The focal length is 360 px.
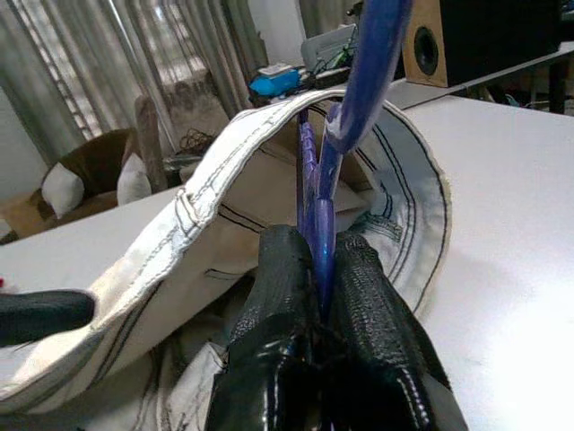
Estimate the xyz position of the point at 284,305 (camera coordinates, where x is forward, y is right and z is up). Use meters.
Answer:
(0.062, 0.000, -0.016)

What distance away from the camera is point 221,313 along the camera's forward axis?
0.288m

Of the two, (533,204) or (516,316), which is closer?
(516,316)

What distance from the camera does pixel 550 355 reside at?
0.679ft

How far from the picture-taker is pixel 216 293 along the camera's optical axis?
27.0 centimetres

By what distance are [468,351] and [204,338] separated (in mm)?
182

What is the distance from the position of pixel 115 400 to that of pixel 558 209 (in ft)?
1.287

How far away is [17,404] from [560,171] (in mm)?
502

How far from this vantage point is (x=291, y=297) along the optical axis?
0.064 m

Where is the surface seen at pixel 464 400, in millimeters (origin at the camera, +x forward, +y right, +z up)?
(198, 99, -102)

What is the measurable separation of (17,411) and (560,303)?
35.4 cm

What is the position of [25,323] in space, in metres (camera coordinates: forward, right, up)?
(0.154, -0.110, -0.046)

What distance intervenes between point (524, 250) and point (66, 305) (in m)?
0.314

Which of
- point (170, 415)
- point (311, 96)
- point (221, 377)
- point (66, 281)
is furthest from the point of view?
point (66, 281)

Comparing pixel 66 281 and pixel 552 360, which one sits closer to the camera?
pixel 552 360

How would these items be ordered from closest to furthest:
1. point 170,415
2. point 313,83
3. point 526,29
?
point 170,415, point 526,29, point 313,83

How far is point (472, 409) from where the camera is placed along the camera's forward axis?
0.634 feet

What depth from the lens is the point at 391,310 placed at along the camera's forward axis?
0.064 meters

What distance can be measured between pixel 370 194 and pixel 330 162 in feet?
0.644

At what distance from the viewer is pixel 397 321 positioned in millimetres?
62

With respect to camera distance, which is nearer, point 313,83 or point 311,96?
point 311,96

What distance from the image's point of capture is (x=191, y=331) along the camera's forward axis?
0.282m

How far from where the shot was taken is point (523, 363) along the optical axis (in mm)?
207
